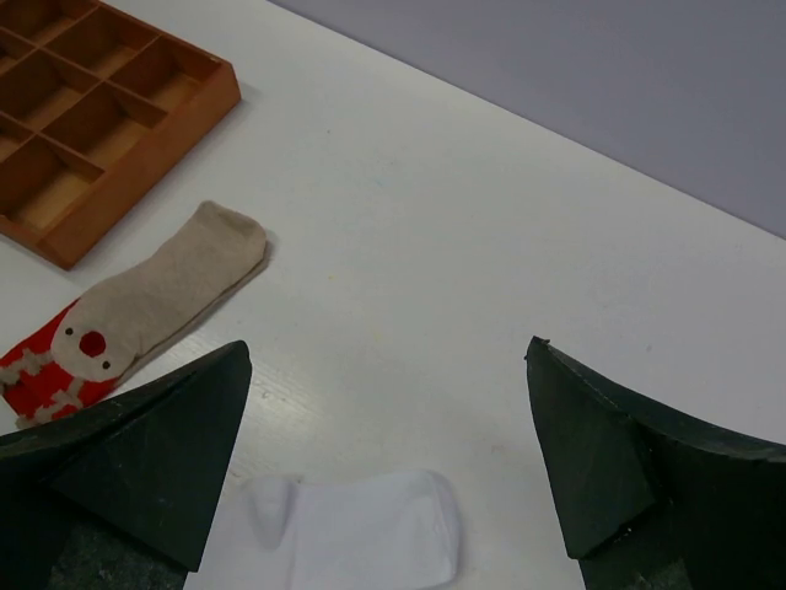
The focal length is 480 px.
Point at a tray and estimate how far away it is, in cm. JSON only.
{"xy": [147, 172], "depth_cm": 46.7}
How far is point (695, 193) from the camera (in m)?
0.536
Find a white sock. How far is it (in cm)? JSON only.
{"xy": [356, 529], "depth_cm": 36.5}
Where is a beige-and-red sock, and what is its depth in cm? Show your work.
Position in the image: (147, 306)
Opposite edges: (105, 281), (160, 353)
Span in pixels = sqrt((160 - 105)^2 + (353 - 281)^2) = 91 px
Physical span: about 8.0 cm
Distance from the camera = focal length * physical span / span in pixels = 480 * 8.0 / 91 = 42.2 cm
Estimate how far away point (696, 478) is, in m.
0.062
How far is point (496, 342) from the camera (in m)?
0.442
